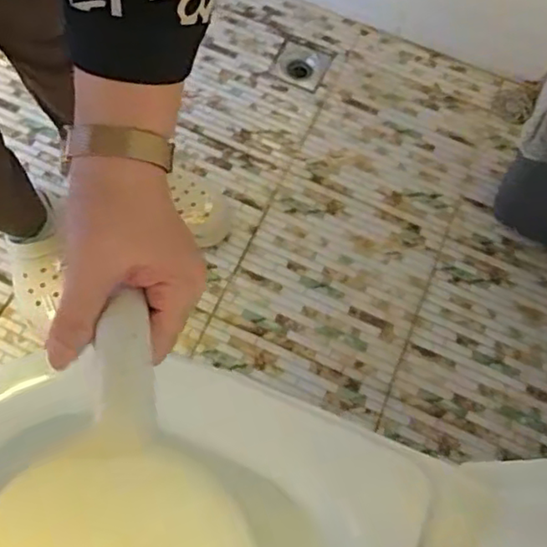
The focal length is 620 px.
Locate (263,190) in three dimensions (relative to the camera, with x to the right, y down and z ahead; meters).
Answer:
(-0.017, -0.149, 1.107)

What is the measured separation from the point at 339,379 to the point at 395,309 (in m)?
0.153

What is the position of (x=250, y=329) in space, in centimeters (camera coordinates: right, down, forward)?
(-3.6, 8.7, 99.4)

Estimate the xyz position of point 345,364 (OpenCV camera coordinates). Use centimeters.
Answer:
(11.2, 14.1, 98.8)

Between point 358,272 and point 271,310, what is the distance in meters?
0.165

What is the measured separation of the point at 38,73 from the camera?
0.725 m

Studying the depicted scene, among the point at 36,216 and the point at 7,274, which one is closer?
the point at 36,216

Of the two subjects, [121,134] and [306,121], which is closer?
[121,134]

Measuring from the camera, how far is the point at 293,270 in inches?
41.29

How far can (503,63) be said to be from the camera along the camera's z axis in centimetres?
120.7

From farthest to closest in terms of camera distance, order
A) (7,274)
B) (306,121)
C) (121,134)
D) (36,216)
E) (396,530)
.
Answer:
(306,121)
(7,274)
(36,216)
(396,530)
(121,134)

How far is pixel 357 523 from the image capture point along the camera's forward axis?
0.532m

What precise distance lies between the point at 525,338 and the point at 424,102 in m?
0.479

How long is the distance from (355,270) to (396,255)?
7.9 cm

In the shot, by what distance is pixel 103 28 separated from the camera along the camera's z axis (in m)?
0.289

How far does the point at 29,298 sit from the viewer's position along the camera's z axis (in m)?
0.938

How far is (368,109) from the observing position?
3.863 ft

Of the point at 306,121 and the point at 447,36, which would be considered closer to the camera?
the point at 306,121

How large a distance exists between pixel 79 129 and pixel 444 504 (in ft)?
1.335

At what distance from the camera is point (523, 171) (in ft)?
3.927

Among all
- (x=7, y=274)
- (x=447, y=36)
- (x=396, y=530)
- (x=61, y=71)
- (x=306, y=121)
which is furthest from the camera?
(x=447, y=36)

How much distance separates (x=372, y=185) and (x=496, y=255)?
24.7 cm

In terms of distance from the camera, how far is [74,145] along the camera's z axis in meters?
0.312
